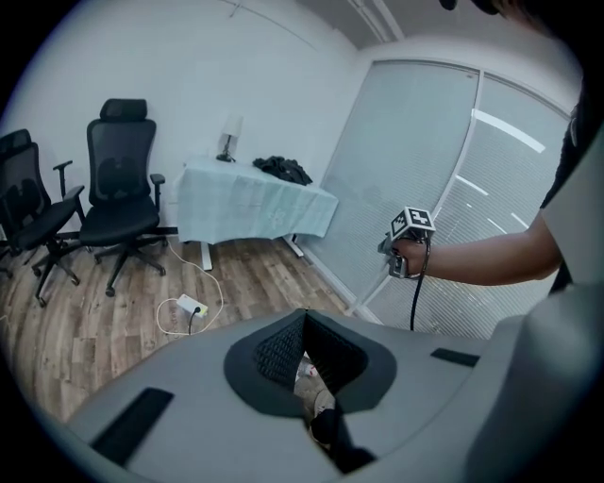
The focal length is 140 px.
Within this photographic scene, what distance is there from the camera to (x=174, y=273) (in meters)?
0.812

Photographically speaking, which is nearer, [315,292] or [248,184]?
[248,184]

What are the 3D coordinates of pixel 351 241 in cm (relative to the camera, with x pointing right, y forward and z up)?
(43.8, 127.5, -2.4)

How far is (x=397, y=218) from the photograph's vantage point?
1.021 feet

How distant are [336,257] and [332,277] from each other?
22.3 cm

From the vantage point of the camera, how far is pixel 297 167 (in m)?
1.146

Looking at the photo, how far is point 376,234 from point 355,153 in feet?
2.517

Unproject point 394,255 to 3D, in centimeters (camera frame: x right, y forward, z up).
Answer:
(21.9, 30.9, -3.8)

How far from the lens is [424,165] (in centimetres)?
76.6

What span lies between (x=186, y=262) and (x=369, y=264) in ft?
4.956

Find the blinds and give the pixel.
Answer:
(490, 159)

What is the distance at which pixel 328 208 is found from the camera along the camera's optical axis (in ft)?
4.308

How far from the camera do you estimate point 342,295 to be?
1312 millimetres

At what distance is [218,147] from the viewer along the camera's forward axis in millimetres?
948

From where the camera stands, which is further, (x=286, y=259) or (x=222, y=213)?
(x=286, y=259)

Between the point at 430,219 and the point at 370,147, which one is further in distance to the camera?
the point at 370,147

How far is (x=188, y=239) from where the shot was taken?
711mm

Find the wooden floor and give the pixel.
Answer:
(103,310)

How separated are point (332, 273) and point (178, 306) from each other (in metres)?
1.335

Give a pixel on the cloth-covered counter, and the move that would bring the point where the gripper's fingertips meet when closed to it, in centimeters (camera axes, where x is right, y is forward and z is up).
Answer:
(248, 209), offset (-35.7, 74.6, 24.0)
